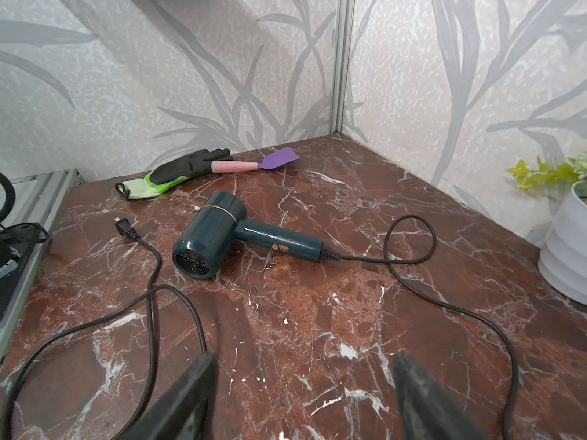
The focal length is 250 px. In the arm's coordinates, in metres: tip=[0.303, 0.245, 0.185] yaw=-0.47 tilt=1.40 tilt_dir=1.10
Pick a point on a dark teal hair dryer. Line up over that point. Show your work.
Dark teal hair dryer: at (218, 226)
Where the gripper would land: below the image
Gap right in the image ≈ -0.117 m
Gap up in the image ≈ 0.228 m
Image right, in the arm's axes = (cos(yaw), sin(yaw)) = (cos(-0.47), sin(-0.47)) = (0.892, -0.453)
Image up, in the arm's axes = (-sin(yaw), cos(yaw)) = (0.453, 0.892)
Move = gap right × image right + gap up × image up = -0.117 × (0.892, -0.453) + 0.228 × (0.453, 0.892) = (-0.001, 0.256) m
New position = tip + move = (0.303, 0.245) + (-0.001, 0.256) = (0.302, 0.501) m
Length of the move = √((-0.001)² + 0.256²) = 0.256 m
Already lined up (within 0.02 m)? 0.256 ≥ 0.02, so no
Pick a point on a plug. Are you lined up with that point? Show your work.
Plug: at (125, 230)
Where the gripper would land: below the image
Gap right in the image ≈ -0.283 m
Gap up in the image ≈ 0.264 m
Image right, in the arm's axes = (cos(yaw), sin(yaw)) = (cos(-0.47), sin(-0.47)) = (0.892, -0.453)
Image up, in the arm's axes = (-sin(yaw), cos(yaw)) = (0.453, 0.892)
Move = gap right × image right + gap up × image up = -0.283 × (0.892, -0.453) + 0.264 × (0.453, 0.892) = (-0.133, 0.364) m
New position = tip + move = (0.303, 0.245) + (-0.133, 0.364) = (0.170, 0.609) m
Length of the move = √((-0.133)² + 0.364²) = 0.388 m
Lined up (within 0.02 m)? 0.388 ≥ 0.02, so no
